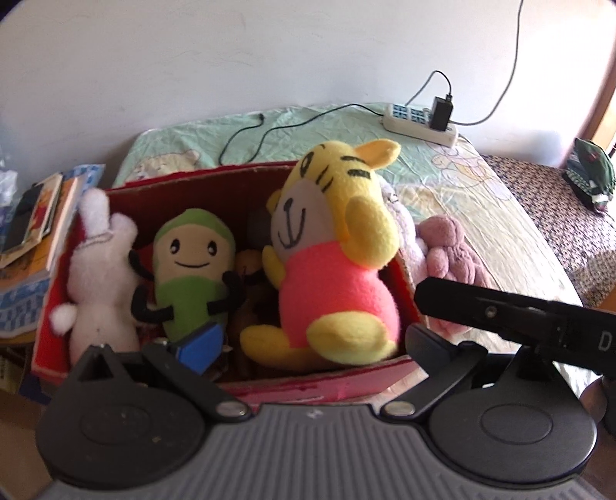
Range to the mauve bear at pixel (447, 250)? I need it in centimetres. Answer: The mauve bear at pixel (447, 250) sits about 32.2 centimetres away.
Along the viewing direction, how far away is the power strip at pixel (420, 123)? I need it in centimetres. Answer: Around 53.5 centimetres.
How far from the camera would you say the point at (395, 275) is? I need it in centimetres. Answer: Close to 20.1 centimetres.
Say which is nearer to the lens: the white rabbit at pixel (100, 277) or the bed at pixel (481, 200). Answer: The white rabbit is closer.
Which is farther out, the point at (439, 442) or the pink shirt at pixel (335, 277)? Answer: The pink shirt at pixel (335, 277), it's more distant.
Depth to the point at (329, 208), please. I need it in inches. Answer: Maybe 7.0 inches.
